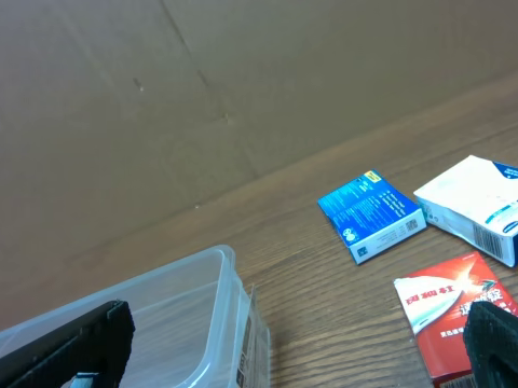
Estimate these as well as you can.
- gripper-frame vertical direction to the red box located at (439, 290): down
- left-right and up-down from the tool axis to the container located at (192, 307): 98 millimetres to the left, then 167 millimetres down
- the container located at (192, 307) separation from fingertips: 268 millimetres
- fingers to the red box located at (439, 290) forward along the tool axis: 133 millimetres
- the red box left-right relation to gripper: right
